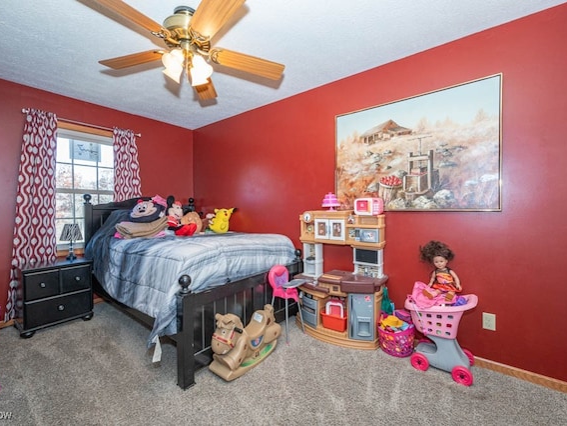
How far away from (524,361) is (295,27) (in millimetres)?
2869

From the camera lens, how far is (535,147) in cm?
192

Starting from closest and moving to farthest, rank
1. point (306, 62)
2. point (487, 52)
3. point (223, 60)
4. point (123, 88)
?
1. point (223, 60)
2. point (487, 52)
3. point (306, 62)
4. point (123, 88)

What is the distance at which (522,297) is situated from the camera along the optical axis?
1.99 metres

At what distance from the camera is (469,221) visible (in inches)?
84.9

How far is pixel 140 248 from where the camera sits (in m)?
2.34

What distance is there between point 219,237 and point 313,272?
3.25ft

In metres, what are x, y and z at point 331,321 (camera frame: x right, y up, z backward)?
(0.43, -0.96, -2.48)

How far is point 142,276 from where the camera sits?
2153 mm

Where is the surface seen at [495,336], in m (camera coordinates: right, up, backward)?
(1.55, -0.90, -2.07)

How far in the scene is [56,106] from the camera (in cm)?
306

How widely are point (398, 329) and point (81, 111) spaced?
409cm

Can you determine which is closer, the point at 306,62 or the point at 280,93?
the point at 306,62

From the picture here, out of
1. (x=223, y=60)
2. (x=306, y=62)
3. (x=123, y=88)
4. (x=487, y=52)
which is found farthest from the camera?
(x=123, y=88)

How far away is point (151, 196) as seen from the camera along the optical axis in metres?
3.91

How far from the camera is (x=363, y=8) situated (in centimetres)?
184

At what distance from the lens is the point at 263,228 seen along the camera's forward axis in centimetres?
353

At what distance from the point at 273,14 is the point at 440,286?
89.8 inches

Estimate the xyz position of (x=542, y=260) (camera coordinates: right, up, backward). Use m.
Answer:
(1.75, -0.32, -1.92)

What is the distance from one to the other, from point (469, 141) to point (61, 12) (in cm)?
301

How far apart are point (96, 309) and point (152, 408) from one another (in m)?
2.12
